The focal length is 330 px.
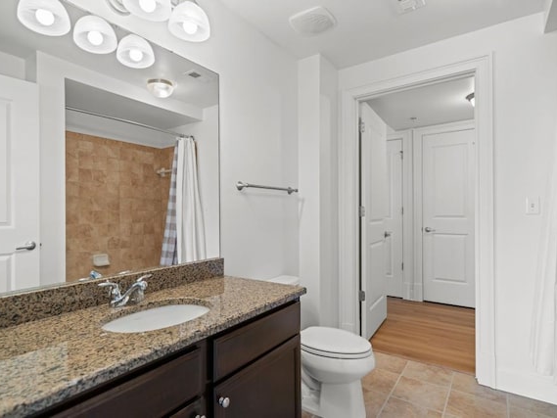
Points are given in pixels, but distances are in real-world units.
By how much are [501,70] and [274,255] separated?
183 centimetres

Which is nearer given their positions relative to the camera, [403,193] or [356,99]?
[356,99]

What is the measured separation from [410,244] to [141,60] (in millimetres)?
3707

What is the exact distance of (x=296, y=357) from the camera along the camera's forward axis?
1338 mm

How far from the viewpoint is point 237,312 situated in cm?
104

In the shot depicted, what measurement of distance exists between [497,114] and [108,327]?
2361 millimetres

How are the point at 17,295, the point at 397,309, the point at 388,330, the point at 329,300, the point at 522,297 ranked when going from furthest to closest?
the point at 397,309 → the point at 388,330 → the point at 329,300 → the point at 522,297 → the point at 17,295

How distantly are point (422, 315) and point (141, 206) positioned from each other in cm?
320

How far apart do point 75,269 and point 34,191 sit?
0.30 metres

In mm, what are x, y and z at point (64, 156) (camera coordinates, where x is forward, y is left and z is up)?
(1120, 744, 183)

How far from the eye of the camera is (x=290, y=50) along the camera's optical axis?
234 centimetres

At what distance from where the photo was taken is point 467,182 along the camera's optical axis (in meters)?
3.80

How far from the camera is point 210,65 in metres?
1.74

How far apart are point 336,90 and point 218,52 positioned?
1183mm

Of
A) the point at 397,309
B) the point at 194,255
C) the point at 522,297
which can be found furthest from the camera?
the point at 397,309

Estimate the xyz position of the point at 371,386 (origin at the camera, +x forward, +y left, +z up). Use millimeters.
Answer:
(2076, -584, -1115)

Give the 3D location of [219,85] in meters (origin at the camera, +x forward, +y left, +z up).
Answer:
(1.79, 0.32, 0.67)

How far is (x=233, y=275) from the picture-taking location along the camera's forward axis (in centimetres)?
185

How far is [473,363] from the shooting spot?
2374mm

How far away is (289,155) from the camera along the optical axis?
7.77ft

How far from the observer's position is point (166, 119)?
1484 mm

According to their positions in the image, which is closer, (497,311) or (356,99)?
(497,311)

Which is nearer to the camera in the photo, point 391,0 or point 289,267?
point 391,0
